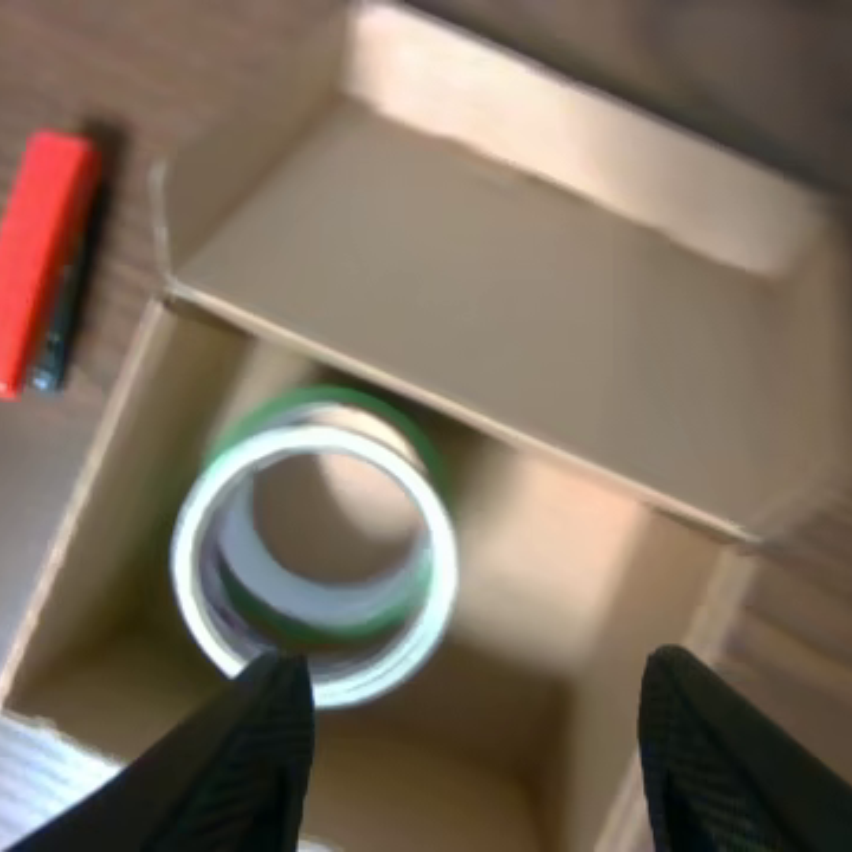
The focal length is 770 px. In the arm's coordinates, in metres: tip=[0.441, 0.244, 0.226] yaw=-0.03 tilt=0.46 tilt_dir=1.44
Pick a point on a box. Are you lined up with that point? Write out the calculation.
Box: at (457, 240)
Going straight down, the gripper lands at: (451, 543)
Offset right in the image ≈ 0.002 m
Offset up in the image ≈ 0.105 m
Image right, in the arm's axes = (cos(yaw), sin(yaw)) = (cos(-0.03), sin(-0.03)) = (1.000, -0.030)
Image up, in the arm's axes = (-sin(yaw), cos(yaw)) = (0.030, 1.000)
Move = offset right · image right + offset up · image up = 0.002 · (1.000, -0.030) + 0.105 · (0.030, 1.000) = (0.005, 0.105) m
Target = tip + move = (0.441, 0.244) + (0.005, 0.105) = (0.446, 0.349) m
Length of the move = √(0.005² + 0.105²) = 0.105 m
Lined up (within 0.02 m)? 0.105 ≥ 0.02, so no
